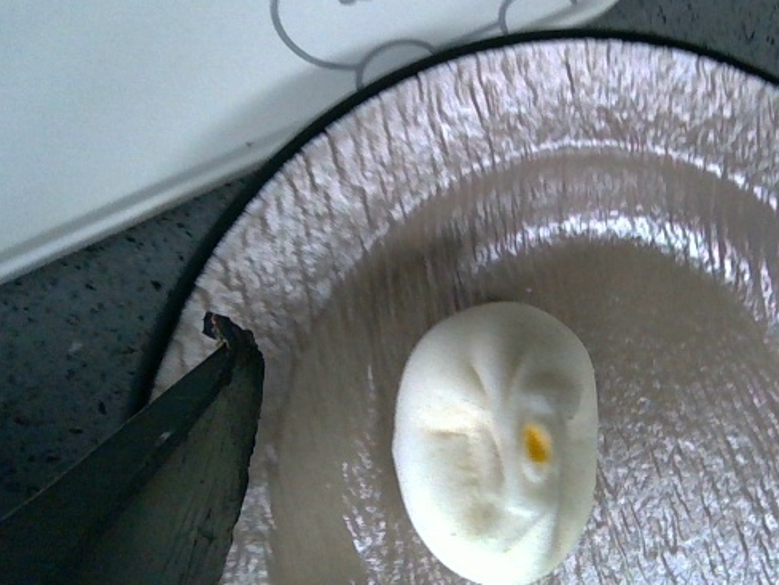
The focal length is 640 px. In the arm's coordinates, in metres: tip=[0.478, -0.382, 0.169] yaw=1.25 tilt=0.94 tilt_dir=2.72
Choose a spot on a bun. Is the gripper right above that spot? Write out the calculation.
Bun: pixel (496, 437)
Spot straight below the gripper: (474, 382)
Gap right in the picture ≈ 0.005 m
Gap up in the picture ≈ -0.011 m
Picture right, in the arm's axes = (cos(yaw), sin(yaw)) = (cos(1.25), sin(1.25)) = (0.315, 0.949)
Picture up, in the arm's axes = (-sin(yaw), cos(yaw)) = (-0.949, 0.315)
Move = gap right × picture right + gap up × picture up = 0.005 × (0.315, 0.949) + (-0.011) × (-0.949, 0.315) = (0.012, 0.001) m
Goal = tip + move = (0.478, -0.382) + (0.012, 0.001) = (0.490, -0.381) m
Distance to move = √(0.012² + 0.001²) = 0.012 m
Lined up (within 0.02 m)? 0.012 < 0.02, so yes
